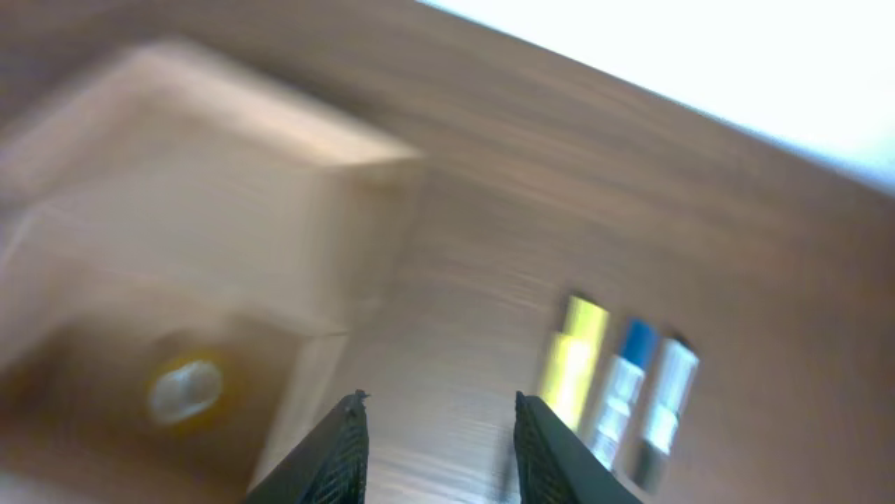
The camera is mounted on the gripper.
The lateral offset of the yellow highlighter near (574, 356) from the gripper fingertips is eleven centimetres right.
For the fingers to line up with the blue marker near (641, 342), the hand should shift eighteen centimetres right.
Counting only the direction the gripper points, the yellow highlighter near (574, 356) is ahead of the jaw tips by twenty-five centimetres.
